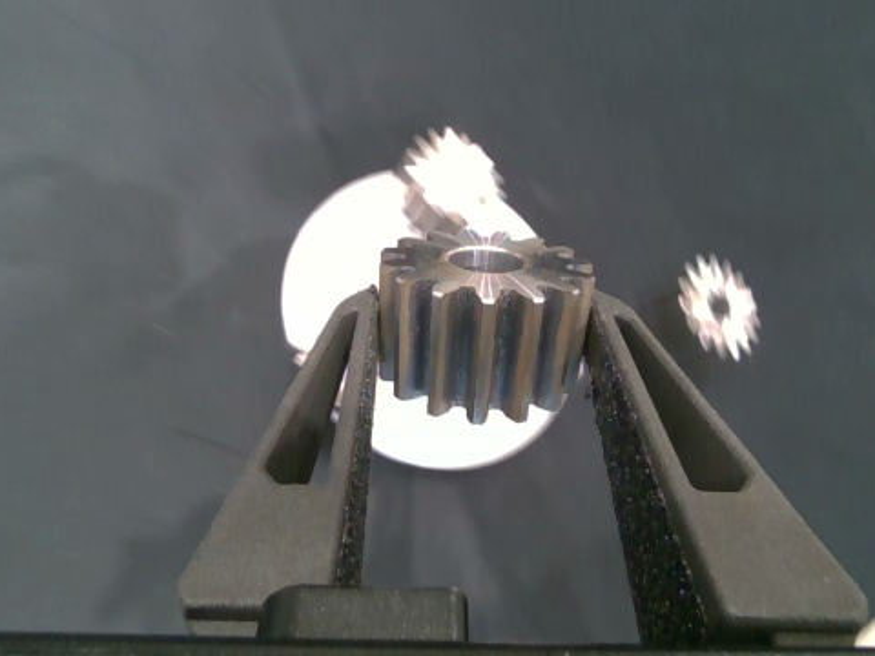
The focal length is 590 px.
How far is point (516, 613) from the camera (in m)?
0.257
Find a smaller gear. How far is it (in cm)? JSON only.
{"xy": [449, 174], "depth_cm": 26.0}
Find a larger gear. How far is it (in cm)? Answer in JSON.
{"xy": [485, 294], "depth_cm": 10.6}
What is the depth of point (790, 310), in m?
0.368
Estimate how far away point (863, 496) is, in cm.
35.0
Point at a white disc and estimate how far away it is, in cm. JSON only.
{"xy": [354, 226], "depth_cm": 27.1}
